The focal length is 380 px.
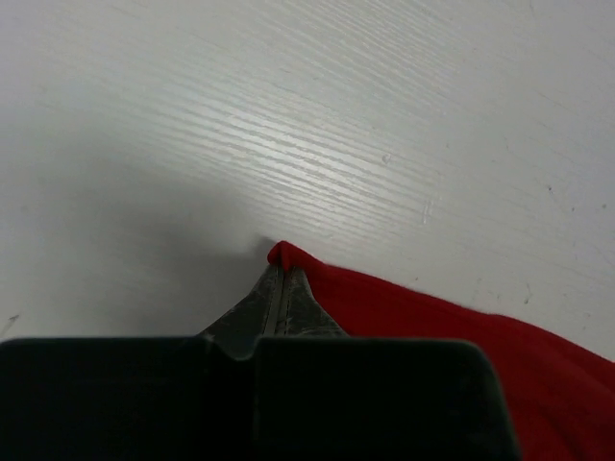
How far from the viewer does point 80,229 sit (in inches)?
6.06

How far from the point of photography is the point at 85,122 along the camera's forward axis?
149mm

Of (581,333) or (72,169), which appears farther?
(581,333)

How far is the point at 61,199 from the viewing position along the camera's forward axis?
0.151 metres

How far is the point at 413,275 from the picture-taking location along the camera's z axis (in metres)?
0.185

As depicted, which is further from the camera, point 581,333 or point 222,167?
point 581,333

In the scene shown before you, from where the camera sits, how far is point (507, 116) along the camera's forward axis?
0.605ft

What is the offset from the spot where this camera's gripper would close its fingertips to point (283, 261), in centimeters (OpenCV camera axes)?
(-0.2, -0.5, 1.3)

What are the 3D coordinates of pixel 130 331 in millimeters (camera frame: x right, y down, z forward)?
(-74, 42, 163)

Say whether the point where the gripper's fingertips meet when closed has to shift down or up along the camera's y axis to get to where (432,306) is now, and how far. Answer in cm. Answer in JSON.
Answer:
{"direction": "down", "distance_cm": 2.0}

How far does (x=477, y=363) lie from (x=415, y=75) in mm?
168

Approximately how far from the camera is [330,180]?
0.171 m

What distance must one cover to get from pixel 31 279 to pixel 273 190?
0.349ft

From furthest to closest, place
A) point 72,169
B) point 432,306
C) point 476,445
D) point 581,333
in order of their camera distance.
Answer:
1. point 581,333
2. point 432,306
3. point 72,169
4. point 476,445

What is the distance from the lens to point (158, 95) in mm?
153

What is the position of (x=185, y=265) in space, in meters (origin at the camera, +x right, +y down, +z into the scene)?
(-0.050, 0.014, 0.164)

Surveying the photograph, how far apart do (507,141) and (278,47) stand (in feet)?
0.395

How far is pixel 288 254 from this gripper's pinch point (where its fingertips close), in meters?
0.019

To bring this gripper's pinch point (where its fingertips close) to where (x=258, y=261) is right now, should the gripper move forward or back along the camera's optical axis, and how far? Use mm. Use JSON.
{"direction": "forward", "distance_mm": 20}

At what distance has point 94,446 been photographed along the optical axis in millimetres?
29

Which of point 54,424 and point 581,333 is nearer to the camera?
point 54,424

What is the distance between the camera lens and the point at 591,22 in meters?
0.187

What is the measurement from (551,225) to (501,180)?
1.56 inches

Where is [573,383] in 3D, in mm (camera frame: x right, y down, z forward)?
(154, 84, 211)

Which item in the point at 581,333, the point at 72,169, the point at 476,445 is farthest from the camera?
the point at 581,333

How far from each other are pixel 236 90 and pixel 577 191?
0.595ft

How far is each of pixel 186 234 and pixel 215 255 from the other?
1.5cm
